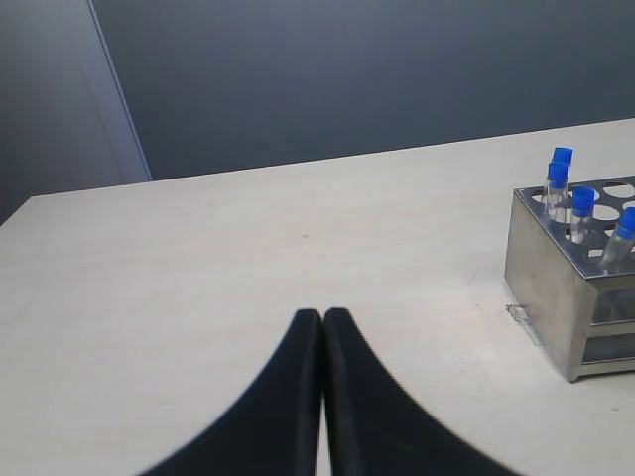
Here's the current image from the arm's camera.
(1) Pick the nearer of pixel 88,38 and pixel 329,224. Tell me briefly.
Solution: In the depth comparison of pixel 88,38 and pixel 329,224, the closer one is pixel 329,224.
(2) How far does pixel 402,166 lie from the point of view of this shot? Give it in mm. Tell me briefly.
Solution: Pixel 402,166 lies at roughly 680 mm from the camera.
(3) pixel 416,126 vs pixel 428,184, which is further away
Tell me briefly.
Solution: For pixel 416,126 versus pixel 428,184, the deeper object is pixel 416,126.
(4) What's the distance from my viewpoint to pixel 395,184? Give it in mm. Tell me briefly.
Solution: The range from the camera to pixel 395,184 is 632 mm.
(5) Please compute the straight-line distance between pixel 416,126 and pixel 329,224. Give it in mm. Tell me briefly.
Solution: The vector from pixel 416,126 to pixel 329,224 has a length of 561 mm.
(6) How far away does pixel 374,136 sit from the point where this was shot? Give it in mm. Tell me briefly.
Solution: From where the picture was taken, pixel 374,136 is about 1055 mm away.
